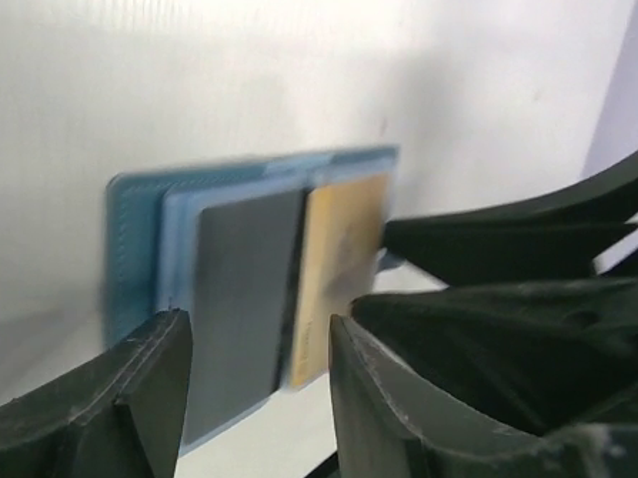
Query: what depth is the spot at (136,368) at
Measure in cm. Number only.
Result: 9.8
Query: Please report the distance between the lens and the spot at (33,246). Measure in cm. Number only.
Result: 13.2
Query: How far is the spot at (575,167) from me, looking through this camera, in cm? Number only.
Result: 64.6
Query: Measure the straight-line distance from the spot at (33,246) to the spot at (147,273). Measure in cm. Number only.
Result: 3.8
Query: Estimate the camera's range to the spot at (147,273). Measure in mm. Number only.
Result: 163
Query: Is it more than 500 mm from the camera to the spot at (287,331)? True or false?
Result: false
